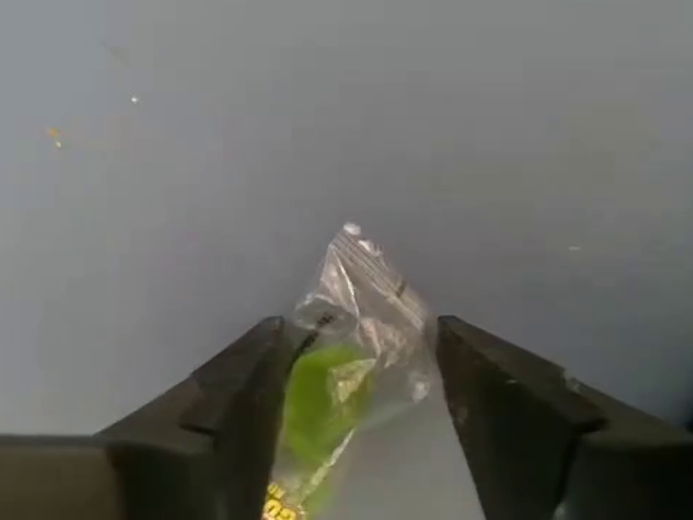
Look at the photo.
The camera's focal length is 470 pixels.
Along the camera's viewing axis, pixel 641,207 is 11.8 centimeters out.
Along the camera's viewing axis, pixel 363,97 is 10.3 centimeters out.
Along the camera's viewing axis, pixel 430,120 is 10.6 centimeters out.
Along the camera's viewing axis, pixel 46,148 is 9.3 centimeters out.
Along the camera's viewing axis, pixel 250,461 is 7.4 centimeters out.
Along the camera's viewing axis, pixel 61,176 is 9.4 centimeters out.
